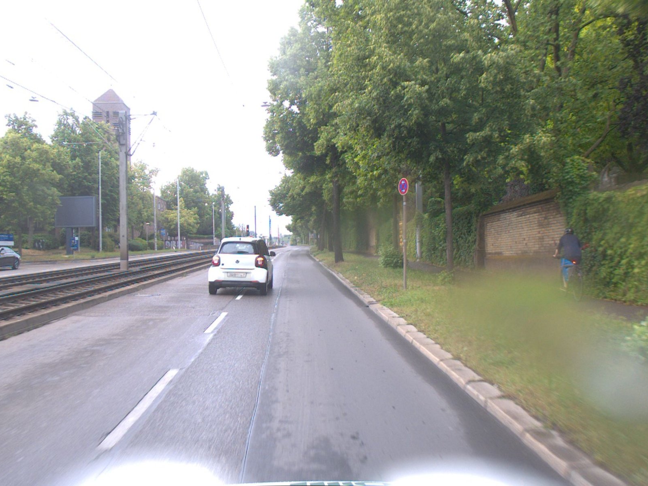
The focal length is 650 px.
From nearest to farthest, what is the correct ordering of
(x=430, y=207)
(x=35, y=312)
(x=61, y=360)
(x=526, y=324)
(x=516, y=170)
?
(x=61, y=360)
(x=526, y=324)
(x=35, y=312)
(x=516, y=170)
(x=430, y=207)

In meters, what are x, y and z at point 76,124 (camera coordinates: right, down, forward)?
(-27.13, -12.37, 70.86)

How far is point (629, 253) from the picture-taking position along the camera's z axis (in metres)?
14.7

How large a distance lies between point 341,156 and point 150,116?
947 cm

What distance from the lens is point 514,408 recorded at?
5.73 m

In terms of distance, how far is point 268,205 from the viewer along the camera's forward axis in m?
67.4

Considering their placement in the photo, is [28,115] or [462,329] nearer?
[462,329]

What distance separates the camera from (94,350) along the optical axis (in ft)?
29.8

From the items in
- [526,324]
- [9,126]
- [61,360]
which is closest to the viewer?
[61,360]

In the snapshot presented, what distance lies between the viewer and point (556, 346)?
25.8 feet

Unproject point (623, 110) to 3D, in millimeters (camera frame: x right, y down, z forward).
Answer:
(8284, -3506, 18308)

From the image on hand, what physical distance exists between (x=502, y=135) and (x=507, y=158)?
99 centimetres

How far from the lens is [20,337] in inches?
407

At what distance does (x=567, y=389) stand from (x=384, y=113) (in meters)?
12.8

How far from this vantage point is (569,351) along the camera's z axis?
762cm

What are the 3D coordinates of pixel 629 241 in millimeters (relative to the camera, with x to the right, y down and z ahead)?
(6740, -40, 14593)

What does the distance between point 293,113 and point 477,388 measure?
27.8 metres

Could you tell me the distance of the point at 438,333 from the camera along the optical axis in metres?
9.88

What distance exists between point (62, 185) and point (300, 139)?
3881 cm

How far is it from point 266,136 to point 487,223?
1346 cm

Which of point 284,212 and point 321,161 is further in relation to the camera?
point 284,212

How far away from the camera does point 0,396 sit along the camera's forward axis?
649 centimetres

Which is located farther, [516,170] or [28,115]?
[28,115]
